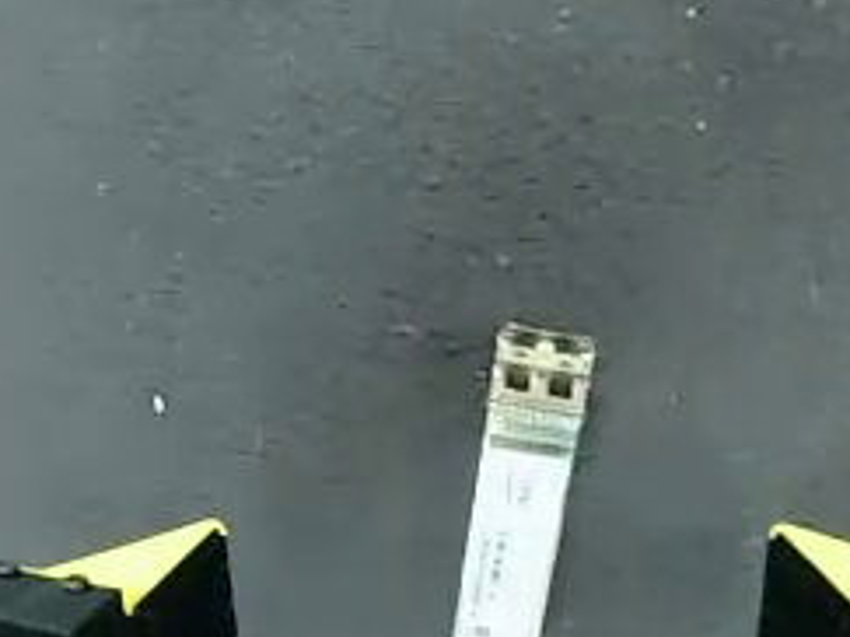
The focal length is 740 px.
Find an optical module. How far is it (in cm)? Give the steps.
Location: (515, 544)
Edge pixels: (474, 490), (563, 505)
Size in pixels = √((563 - 474)² + (505 - 490)²) = 90 px
Real size ≈ 1.4 cm
Distance = focal length × real size / size in pixels = 740 × 1.4 / 90 = 11.5 cm
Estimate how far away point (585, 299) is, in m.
0.113
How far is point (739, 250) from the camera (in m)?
0.111
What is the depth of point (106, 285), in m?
0.121
